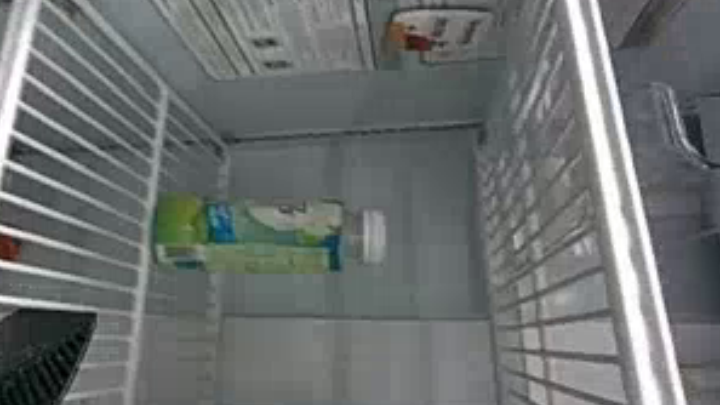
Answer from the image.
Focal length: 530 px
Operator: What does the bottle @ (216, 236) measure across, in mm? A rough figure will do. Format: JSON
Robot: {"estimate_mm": 55}
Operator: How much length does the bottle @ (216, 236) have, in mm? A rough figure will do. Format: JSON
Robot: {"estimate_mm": 172}
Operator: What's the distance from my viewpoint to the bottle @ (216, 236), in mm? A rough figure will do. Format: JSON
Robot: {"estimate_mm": 395}
